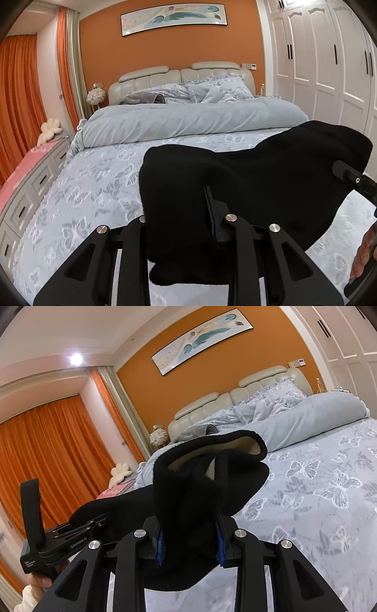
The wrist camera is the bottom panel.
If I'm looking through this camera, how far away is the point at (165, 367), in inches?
Approx. 75.6 in

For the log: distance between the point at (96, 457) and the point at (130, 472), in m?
Approx. 0.677 m

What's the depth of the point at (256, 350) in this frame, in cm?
Approx. 141.7 cm

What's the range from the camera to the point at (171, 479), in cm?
Approx. 7.2 cm

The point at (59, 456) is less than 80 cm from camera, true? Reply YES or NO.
NO

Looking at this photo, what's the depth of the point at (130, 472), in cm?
Approx. 226.7 cm

